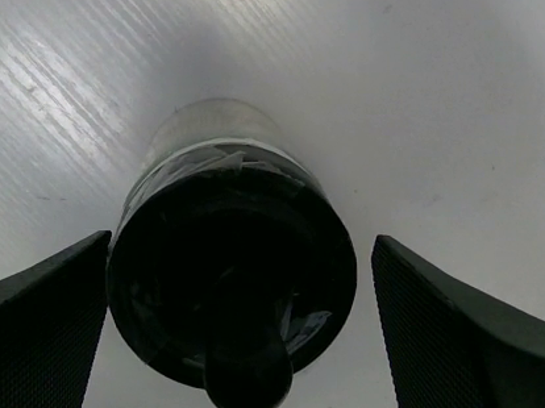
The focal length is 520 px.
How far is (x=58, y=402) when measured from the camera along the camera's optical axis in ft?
0.367

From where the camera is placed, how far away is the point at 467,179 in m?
0.241

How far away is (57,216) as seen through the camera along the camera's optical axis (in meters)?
0.221

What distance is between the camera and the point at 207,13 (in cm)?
20.2

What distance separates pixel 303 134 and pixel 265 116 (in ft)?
0.062

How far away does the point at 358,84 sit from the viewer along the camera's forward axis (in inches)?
8.63

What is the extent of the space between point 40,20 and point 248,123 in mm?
90

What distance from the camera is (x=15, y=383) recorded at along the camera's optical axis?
3.64 inches

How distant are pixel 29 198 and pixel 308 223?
0.489 feet

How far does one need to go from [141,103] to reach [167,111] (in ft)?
0.037

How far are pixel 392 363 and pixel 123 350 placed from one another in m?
0.158

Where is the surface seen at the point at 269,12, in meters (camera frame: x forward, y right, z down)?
(0.205, -0.001, -0.077)

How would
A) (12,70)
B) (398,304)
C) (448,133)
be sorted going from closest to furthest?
(398,304) < (12,70) < (448,133)

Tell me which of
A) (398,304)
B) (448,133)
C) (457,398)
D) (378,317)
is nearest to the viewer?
(457,398)

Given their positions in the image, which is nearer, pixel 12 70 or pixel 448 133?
pixel 12 70

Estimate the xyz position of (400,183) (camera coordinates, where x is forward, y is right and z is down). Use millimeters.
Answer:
(237, 59, -10)

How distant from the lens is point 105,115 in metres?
0.209

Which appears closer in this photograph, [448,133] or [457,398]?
[457,398]

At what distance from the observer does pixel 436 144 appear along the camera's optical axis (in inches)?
9.16

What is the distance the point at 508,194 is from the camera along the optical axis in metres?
0.246

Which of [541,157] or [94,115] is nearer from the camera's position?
[94,115]

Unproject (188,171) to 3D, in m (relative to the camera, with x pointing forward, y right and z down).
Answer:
(0.121, -0.020, -0.008)

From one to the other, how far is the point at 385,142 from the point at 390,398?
138mm
